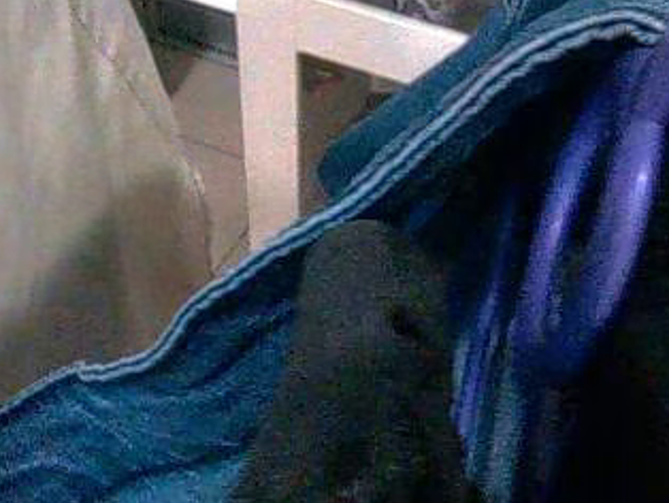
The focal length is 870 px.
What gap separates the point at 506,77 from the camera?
3.17 inches

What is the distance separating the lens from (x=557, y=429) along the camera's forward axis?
77mm

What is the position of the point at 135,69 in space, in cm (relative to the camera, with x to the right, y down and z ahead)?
(-9.5, -8.8, 42.9)

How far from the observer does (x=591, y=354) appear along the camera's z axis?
74 mm

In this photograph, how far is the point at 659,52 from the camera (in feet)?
0.22

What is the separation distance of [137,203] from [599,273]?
1.211ft

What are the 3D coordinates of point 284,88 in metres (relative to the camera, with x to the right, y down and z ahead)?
(-0.047, -0.156, 0.835)

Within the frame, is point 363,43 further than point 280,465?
Yes

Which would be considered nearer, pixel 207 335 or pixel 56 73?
pixel 207 335

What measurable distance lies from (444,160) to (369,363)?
3.2 centimetres

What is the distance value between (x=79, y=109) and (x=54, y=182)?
3.9 centimetres

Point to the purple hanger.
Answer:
[614, 203]

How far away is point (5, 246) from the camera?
1.022ft

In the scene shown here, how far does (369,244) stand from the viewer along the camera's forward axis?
85 mm

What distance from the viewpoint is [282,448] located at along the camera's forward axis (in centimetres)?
6.3

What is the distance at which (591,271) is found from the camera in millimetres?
72

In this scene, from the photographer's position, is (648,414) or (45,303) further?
(45,303)

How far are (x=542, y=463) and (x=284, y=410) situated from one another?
26 millimetres
